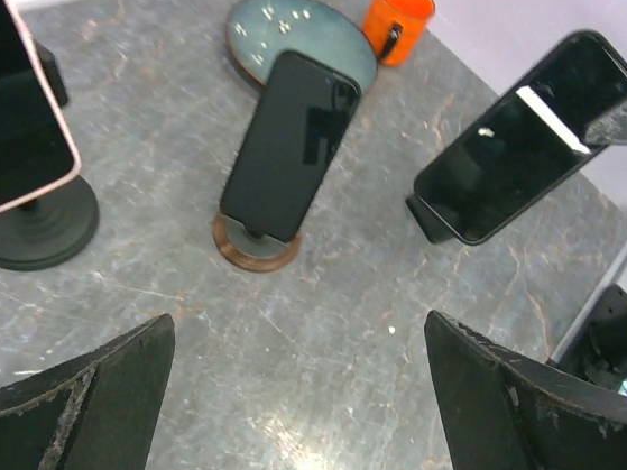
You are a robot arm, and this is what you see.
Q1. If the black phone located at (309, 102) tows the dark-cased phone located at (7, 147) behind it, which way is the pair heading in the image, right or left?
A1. right

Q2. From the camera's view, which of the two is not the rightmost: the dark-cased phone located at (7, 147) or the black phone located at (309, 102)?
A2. the dark-cased phone

